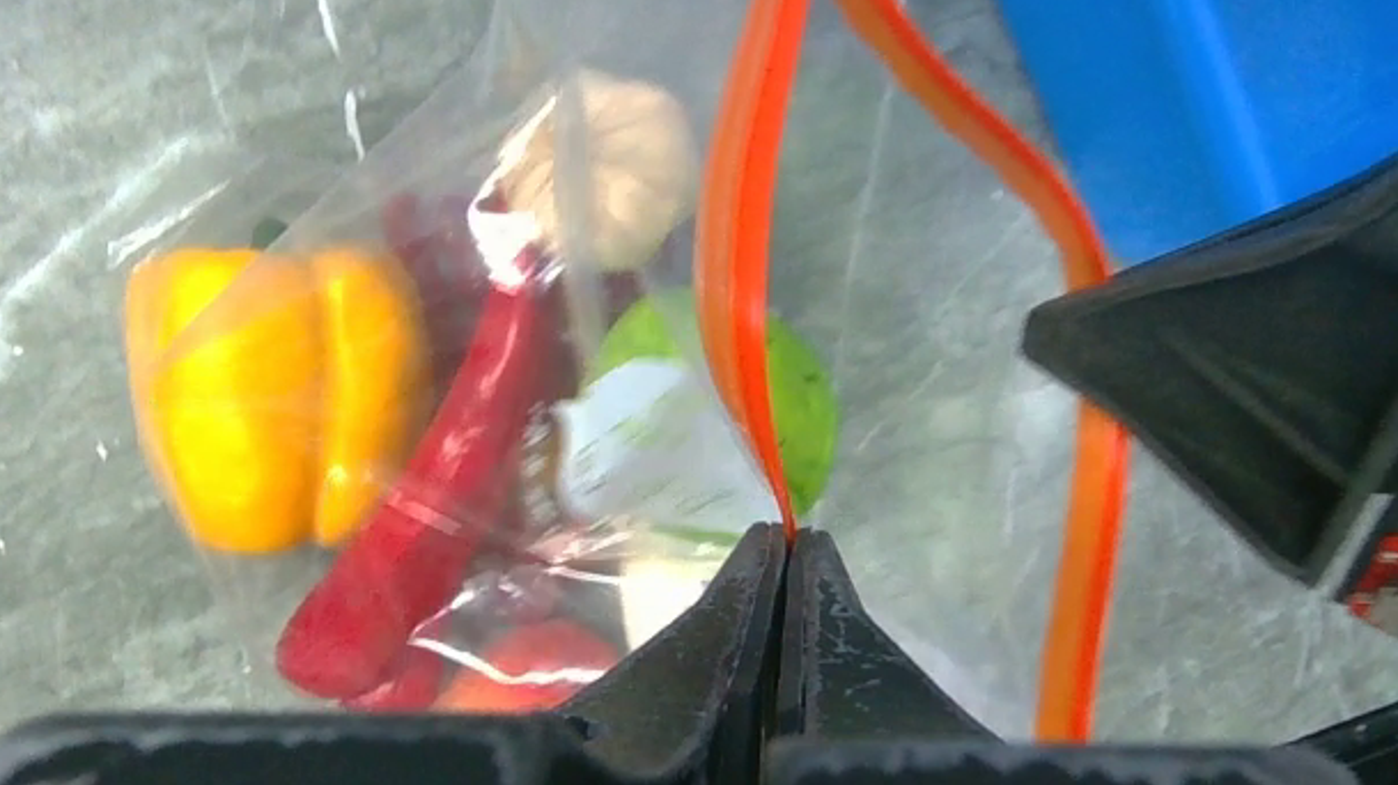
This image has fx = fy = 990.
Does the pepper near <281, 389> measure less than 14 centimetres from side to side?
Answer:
yes
